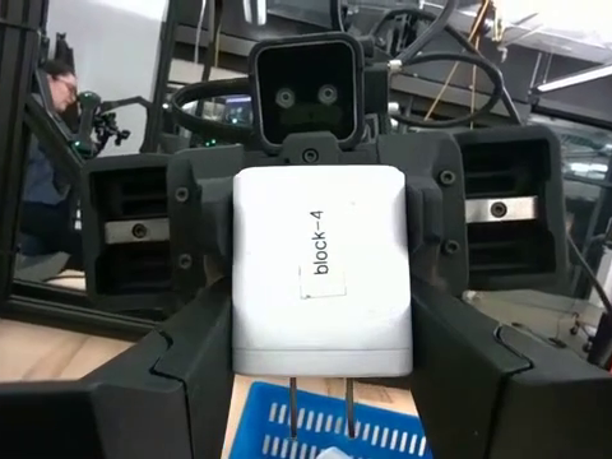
What is the depth value of the spot at pixel (x=496, y=421)?
roughly 6.4 centimeters

What's the range from the camera to the spot at pixel (x=286, y=31)?
roughly 378.1 centimeters

Is the spot at pixel (x=204, y=325) less than 15 centimeters away from where the picture was taken?
yes

What's the as-the-crow-flies distance from the spot at pixel (x=515, y=22) to the spot at pixel (x=204, y=325)?
roughly 459.3 centimeters

Depth reading at the spot at pixel (x=172, y=188)?
roughly 13.3 centimeters

Tell me the distance from the viewpoint to the spot at pixel (x=515, y=22).
roughly 379.9 centimeters

Guess how far the spot at pixel (x=23, y=293) is from the lens.
roughly 46.6 centimeters

From the viewpoint of this shot, is the spot at pixel (x=568, y=27) under 800 centimeters away?
yes

